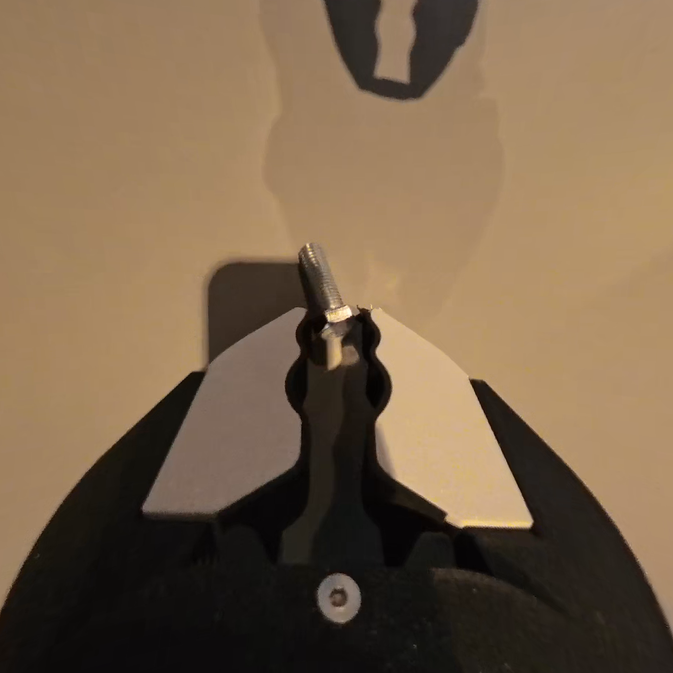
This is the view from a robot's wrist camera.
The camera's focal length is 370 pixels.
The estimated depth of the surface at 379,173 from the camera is 16.5 centimeters.
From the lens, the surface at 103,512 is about 6.3 centimeters away.
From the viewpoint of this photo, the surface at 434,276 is 16.0 centimeters away.
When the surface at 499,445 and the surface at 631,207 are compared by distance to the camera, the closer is the surface at 499,445.
